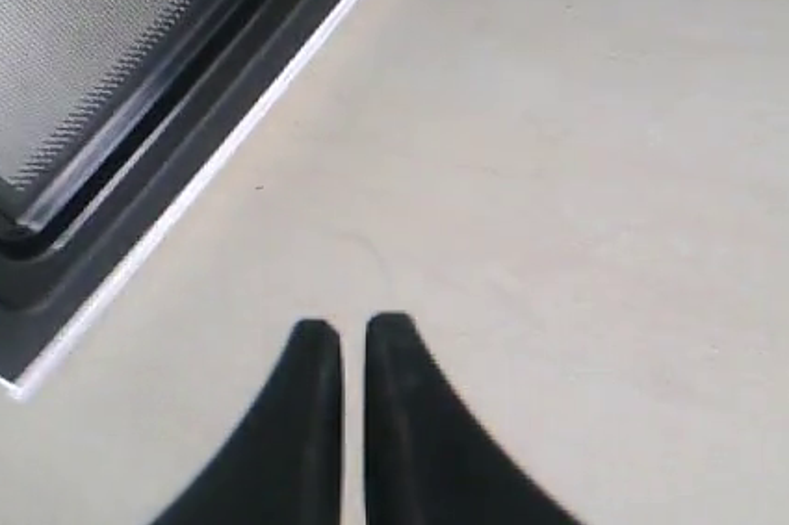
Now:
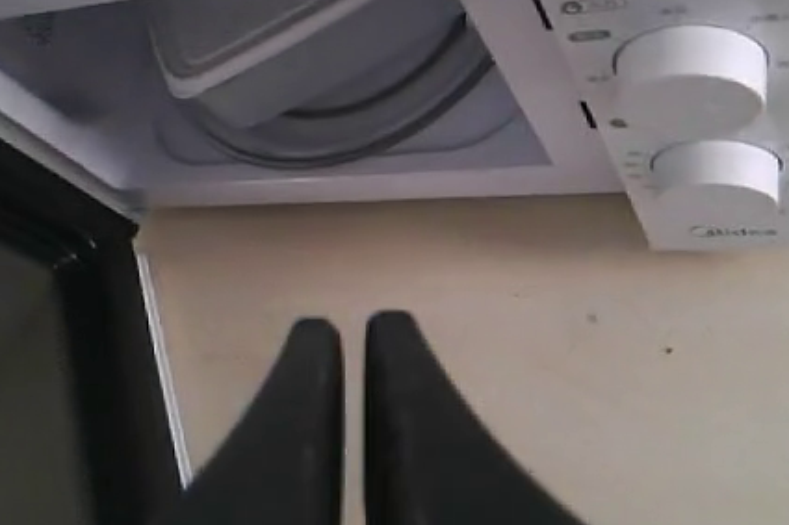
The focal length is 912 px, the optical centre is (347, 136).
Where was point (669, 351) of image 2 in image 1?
out of view
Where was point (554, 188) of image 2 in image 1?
out of view
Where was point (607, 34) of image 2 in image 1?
out of view
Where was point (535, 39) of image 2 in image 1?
out of view
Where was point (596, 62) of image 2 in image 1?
out of view
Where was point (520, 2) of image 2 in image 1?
out of view
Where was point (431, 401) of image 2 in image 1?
on the gripper
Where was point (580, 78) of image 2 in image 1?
out of view
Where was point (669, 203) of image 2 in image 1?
out of view
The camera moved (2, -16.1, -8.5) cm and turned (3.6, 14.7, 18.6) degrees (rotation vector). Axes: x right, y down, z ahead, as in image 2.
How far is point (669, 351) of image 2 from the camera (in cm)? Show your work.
Same point in image 1: out of view, so can't triangulate
Depth ≈ 45.1 cm
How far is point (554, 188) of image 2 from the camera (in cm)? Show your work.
Same point in image 1: out of view, so can't triangulate
Depth ≈ 48.5 cm
